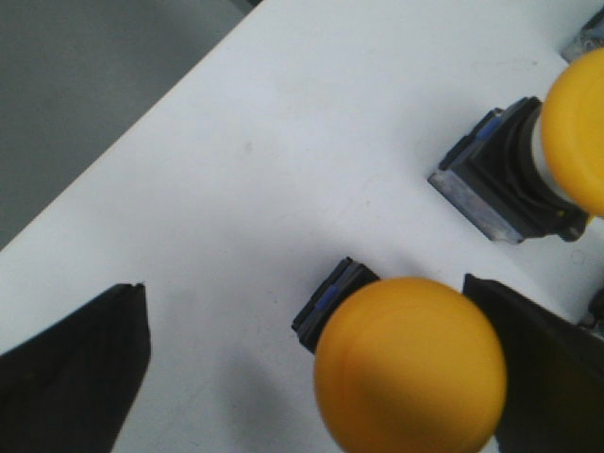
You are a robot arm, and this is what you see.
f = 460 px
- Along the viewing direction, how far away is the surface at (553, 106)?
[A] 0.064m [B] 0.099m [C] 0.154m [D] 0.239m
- [B]
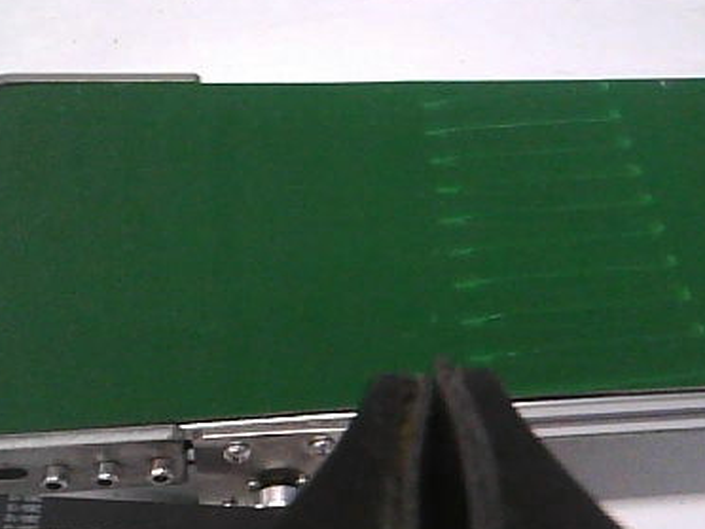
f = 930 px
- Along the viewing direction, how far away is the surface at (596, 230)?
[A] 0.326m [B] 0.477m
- [A]
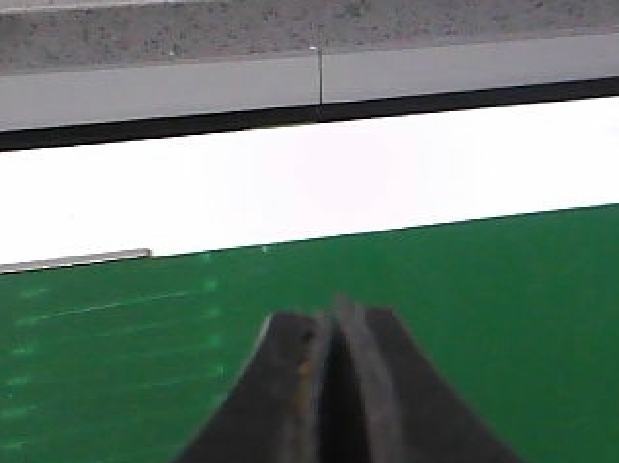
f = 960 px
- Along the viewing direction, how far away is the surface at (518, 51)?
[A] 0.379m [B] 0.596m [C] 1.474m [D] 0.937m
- [B]
